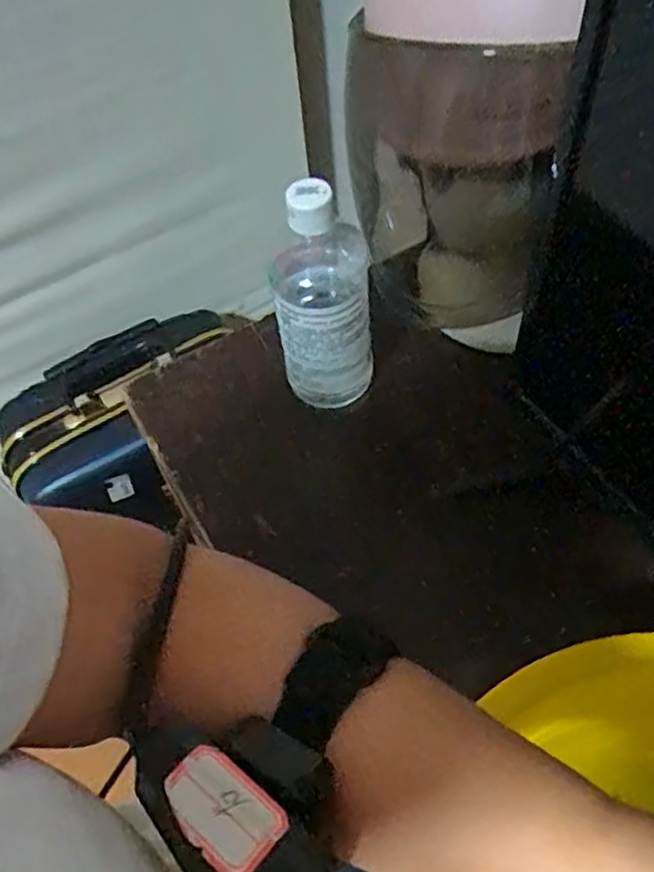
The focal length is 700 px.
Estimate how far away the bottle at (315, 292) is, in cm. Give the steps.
Edge pixels: (316, 178), (324, 409)
Physical size ~ 16.6 cm
Apparent size = sqrt((324 - 316)**2 + (409 - 178)**2) = 231 px
Distance from the camera = focal length * physical size / apparent size = 700 * 16.6 / 231 = 50.3 cm
